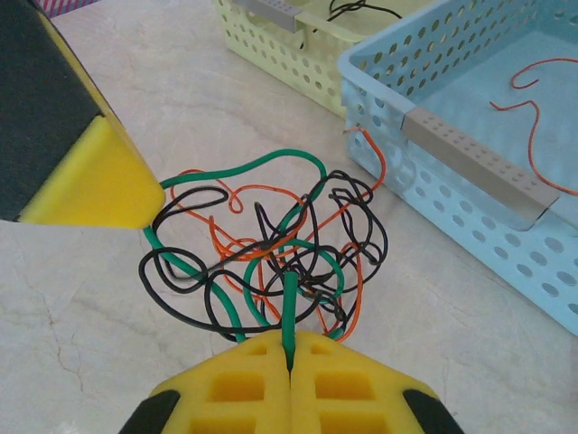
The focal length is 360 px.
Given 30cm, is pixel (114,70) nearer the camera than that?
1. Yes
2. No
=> 2.
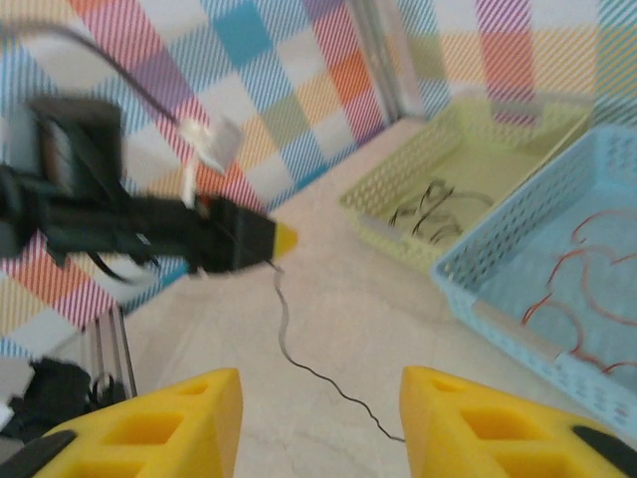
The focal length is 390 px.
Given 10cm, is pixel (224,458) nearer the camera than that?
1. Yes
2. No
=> 1.
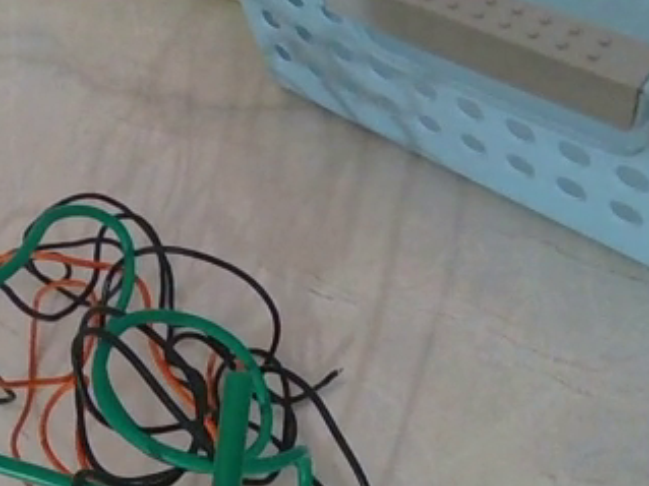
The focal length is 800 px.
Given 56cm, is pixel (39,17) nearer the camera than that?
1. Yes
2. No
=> 1.
